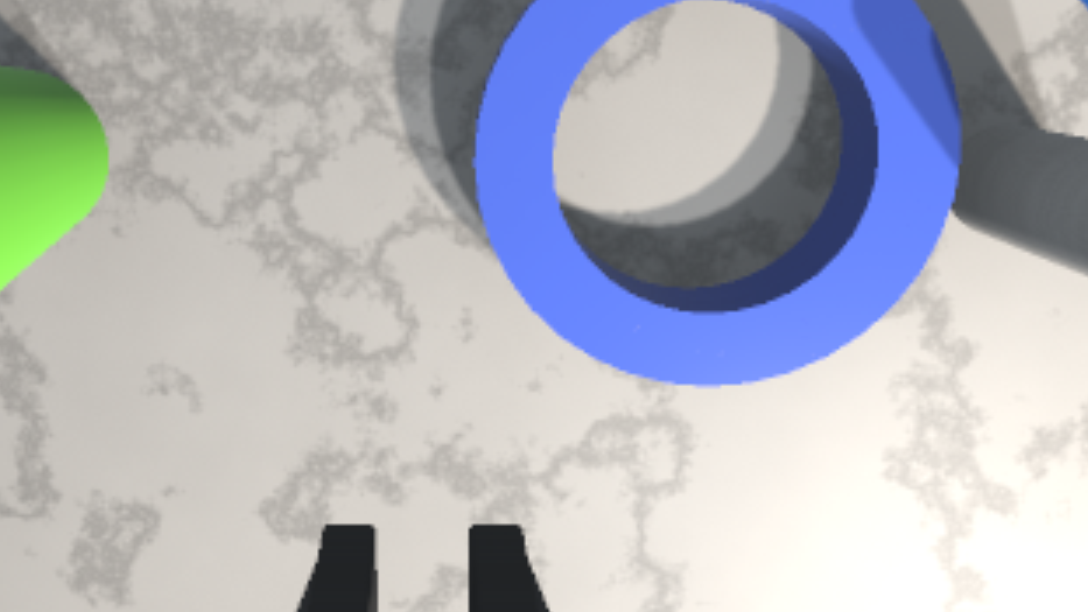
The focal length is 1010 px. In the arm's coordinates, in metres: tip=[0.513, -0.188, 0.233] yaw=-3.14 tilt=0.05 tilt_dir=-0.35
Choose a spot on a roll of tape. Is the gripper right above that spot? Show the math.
Roll of tape: pixel (858, 211)
Where the gripper would land: (446, 296)
Error right in the image ~ 0.099 m
Error up in the image ~ 0.028 m
Image right, in the arm's axes = (cos(yaw), sin(yaw)) = (cos(-3.14), sin(-3.14)) = (-1.000, -0.002)
Image up, in the arm's axes = (-sin(yaw), cos(yaw)) = (0.002, -1.000)
Move = error right * image right + error up * image up = 0.099 * (-1.000, -0.002) + 0.028 * (0.002, -1.000) = (-0.099, -0.028) m
New position = tip + move = (0.513, -0.188) + (-0.099, -0.028) = (0.414, -0.216) m
Distance to move = sqrt((-0.099)**2 + (-0.028)**2) = 0.103 m
Lined up (within 0.02 m)? 0.103 >= 0.02, so no
